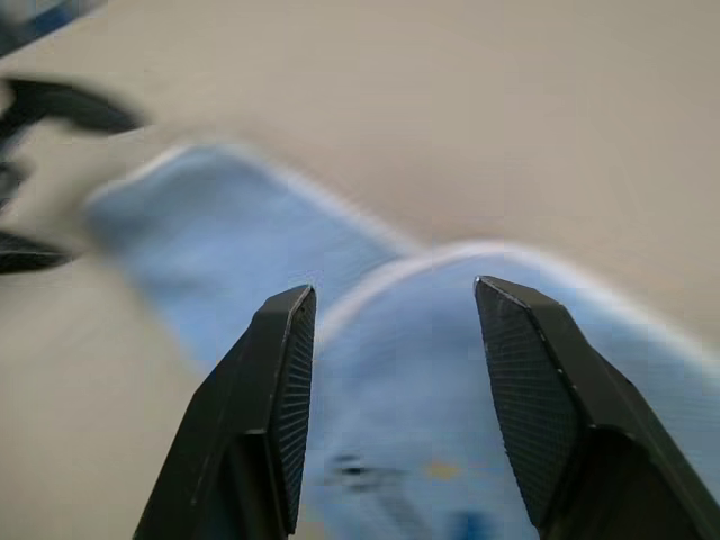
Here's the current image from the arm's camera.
Input: Give the depth of the surface at x=345, y=250 relative to the camera. (Unit: cm) Use a full sentence.
Output: In camera coordinates, the surface at x=345, y=250 has a depth of 21.5 cm.
Input: Say the depth of the surface at x=343, y=271. (Unit: cm) Use a full sentence.
Output: The surface at x=343, y=271 sits 20.7 cm from the camera.
Input: depth from camera for the surface at x=165, y=181
(Unit: cm) Use a full sentence.
Output: The range from the camera to the surface at x=165, y=181 is 29.1 cm.
Input: What depth would a depth sensor at the camera report for the surface at x=300, y=308, in cm? Use a full sentence.
Output: The surface at x=300, y=308 sits 8.6 cm from the camera.
